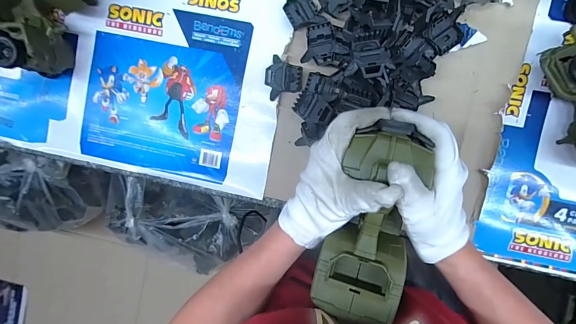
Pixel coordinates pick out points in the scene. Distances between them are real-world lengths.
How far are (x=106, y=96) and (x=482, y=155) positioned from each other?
1.964 ft

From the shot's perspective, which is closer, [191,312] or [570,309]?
[191,312]

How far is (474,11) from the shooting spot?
42.2 cm

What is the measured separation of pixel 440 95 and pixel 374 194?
0.309 m

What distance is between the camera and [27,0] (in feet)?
1.521

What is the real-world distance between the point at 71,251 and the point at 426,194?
1.568 meters

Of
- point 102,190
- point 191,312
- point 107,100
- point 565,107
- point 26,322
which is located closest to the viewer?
point 191,312

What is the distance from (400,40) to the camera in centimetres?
42.2

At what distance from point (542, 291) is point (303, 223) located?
954mm

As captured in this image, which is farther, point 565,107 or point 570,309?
point 570,309

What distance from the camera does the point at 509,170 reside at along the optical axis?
0.425 m

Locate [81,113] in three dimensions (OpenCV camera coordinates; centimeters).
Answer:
(-34.7, -8.3, 52.4)

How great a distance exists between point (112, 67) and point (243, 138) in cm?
24.8

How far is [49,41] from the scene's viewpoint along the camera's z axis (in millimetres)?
465

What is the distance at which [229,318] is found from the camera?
296mm

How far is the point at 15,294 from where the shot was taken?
4.462ft

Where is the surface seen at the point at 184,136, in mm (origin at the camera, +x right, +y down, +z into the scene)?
(-167, -41, 496)

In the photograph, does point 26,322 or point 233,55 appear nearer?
point 233,55

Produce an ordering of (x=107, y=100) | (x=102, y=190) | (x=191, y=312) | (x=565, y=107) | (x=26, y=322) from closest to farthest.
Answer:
(x=191, y=312)
(x=565, y=107)
(x=107, y=100)
(x=102, y=190)
(x=26, y=322)

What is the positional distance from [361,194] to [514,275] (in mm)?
978

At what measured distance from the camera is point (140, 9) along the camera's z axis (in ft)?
1.623

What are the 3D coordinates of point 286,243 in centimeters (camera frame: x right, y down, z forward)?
(-0.1, 8.2, 29.9)

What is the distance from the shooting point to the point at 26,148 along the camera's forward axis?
534 millimetres
